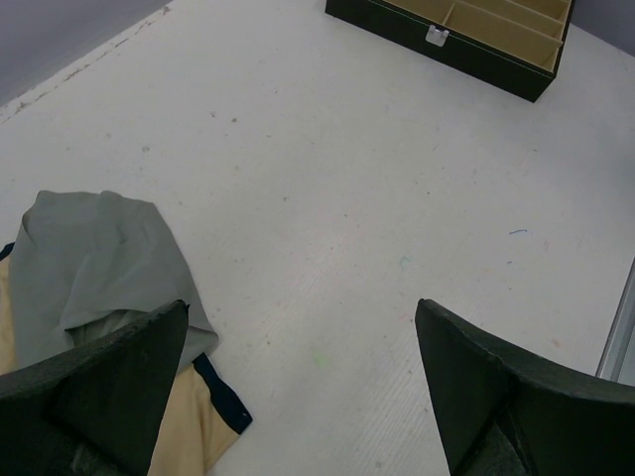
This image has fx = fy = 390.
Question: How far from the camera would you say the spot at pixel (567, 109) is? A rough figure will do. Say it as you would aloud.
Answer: Fifty-six centimetres.

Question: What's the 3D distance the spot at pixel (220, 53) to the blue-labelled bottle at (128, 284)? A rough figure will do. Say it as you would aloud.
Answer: No blue-labelled bottle visible.

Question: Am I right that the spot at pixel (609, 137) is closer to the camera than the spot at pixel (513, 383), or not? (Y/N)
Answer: N.

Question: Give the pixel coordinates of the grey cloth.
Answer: (100, 249)

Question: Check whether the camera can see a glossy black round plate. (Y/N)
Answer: N.

